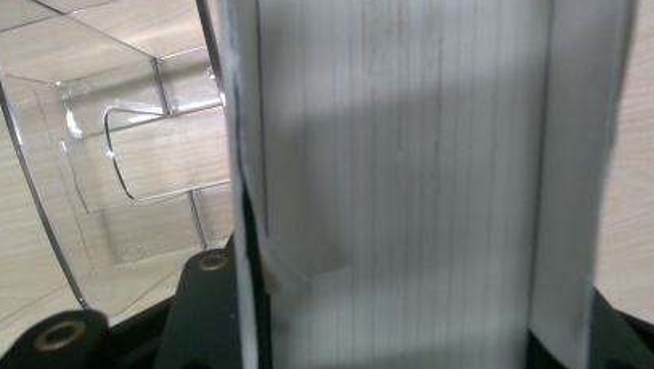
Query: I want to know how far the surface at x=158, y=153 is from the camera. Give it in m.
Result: 0.255 m
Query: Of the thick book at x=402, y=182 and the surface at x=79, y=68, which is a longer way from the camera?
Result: the surface at x=79, y=68
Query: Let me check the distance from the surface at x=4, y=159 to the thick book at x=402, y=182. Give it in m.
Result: 0.323 m
